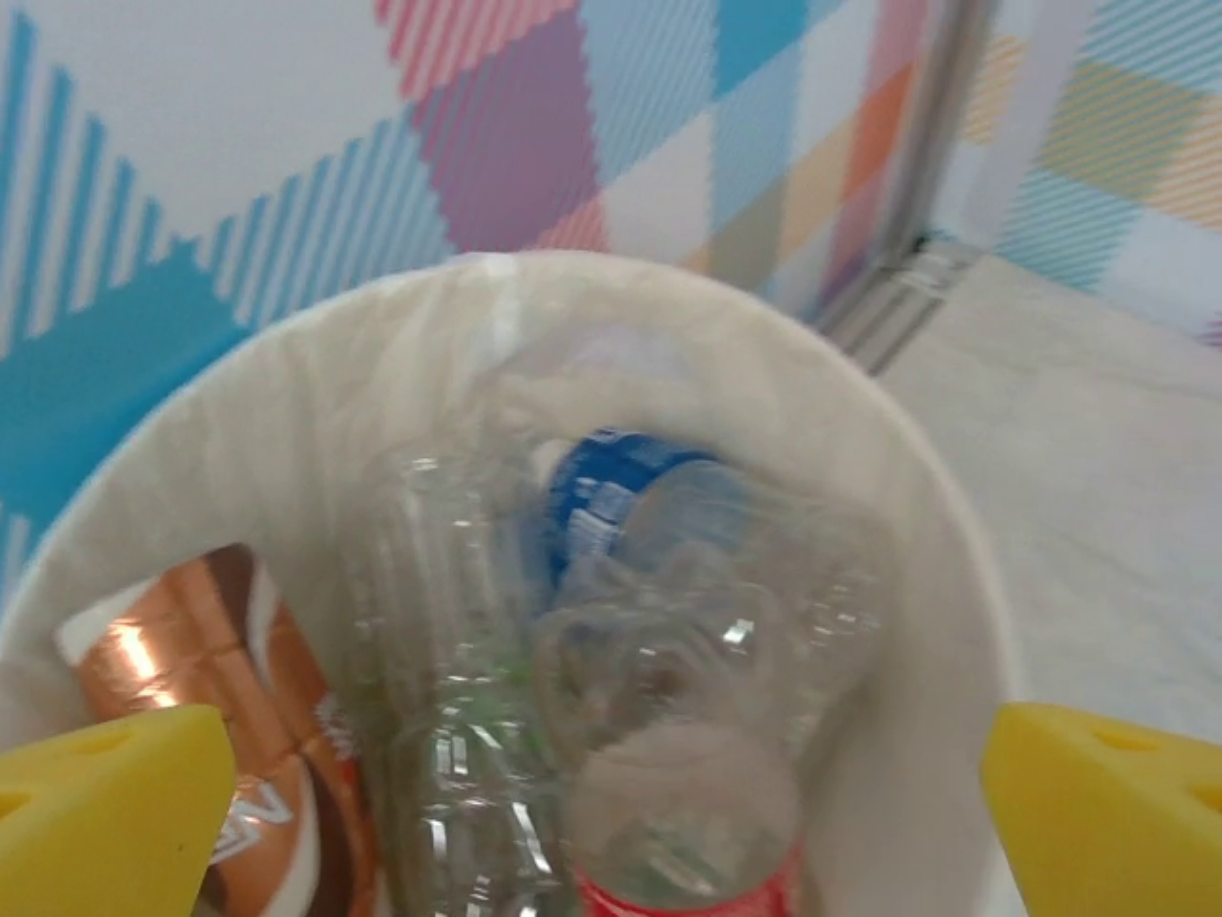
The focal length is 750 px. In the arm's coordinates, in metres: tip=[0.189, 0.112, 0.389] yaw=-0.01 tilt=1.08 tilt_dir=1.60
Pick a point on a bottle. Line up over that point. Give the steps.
Bottle: pixel (663, 734)
Spot straight below the gripper: (632, 870)
Offset right in the picture ≈ 0.010 m
Offset up in the picture ≈ 0.035 m
Picture right, in the arm's axes = (cos(yaw), sin(yaw)) = (cos(-0.01), sin(-0.01)) = (1.000, -0.010)
Picture up, in the arm's axes = (-sin(yaw), cos(yaw)) = (0.010, 1.000)
Move = offset right · picture right + offset up · picture up = 0.010 · (1.000, -0.010) + 0.035 · (0.010, 1.000) = (0.010, 0.035) m
New position = tip + move = (0.189, 0.112) + (0.010, 0.035) = (0.199, 0.147) m
Length of the move = √(0.010² + 0.035²) = 0.036 m
Lined up before moving (within 0.02 m)? 0.036 ≥ 0.02, so no
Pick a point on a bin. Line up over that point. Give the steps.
Bin: pixel (252, 453)
Spot straight below the gripper: (632, 870)
Offset right in the picture ≈ -0.131 m
Offset up in the picture ≈ 0.133 m
Picture right, in the arm's axes = (cos(yaw), sin(yaw)) = (cos(-0.01), sin(-0.01)) = (1.000, -0.010)
Picture up, in the arm's axes = (-sin(yaw), cos(yaw)) = (0.010, 1.000)
Move = offset right · picture right + offset up · picture up = -0.131 · (1.000, -0.010) + 0.133 · (0.010, 1.000) = (-0.130, 0.134) m
New position = tip + move = (0.189, 0.112) + (-0.130, 0.134) = (0.059, 0.246) m
Length of the move = √((-0.130)² + 0.134²) = 0.187 m
Lined up before moving (within 0.02 m)? 0.187 ≥ 0.02, so no
